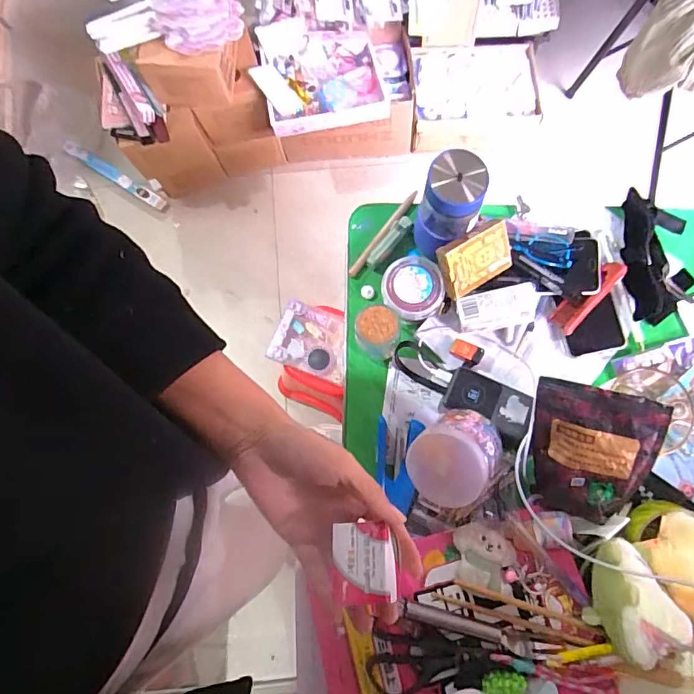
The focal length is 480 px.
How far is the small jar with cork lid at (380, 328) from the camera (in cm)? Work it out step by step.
Edges: (377, 304), (377, 358)
Real span ~ 6.3 cm
Span in pixels = 358 - 304 = 54 px
Distance from the camera = focal length * real span / span in pixels = 480 * 6.3 / 54 = 56.0 cm
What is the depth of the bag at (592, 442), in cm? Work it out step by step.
Edges: (533, 416), (663, 446)
Real span ~ 13.7 cm
Span in pixels = sqrt((663 - 533)**2 + (446 - 416)**2) = 133 px
Distance from the camera = focal length * real span / span in pixels = 480 * 13.7 / 133 = 49.4 cm
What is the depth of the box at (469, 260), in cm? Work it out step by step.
Edges: (443, 278), (508, 239)
Real span ~ 9.0 cm
Span in pixels = sqrt((508 - 443)**2 + (278 - 239)**2) = 76 px
Distance from the camera = focal length * real span / span in pixels = 480 * 9.0 / 76 = 56.8 cm
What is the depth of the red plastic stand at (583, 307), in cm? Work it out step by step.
Edges: (619, 262), (557, 327)
Real span ~ 11.2 cm
Span in pixels = sqrt((619 - 557)**2 + (327 - 262)**2) = 90 px
Distance from the camera = focal length * real span / span in pixels = 480 * 11.2 / 90 = 59.7 cm
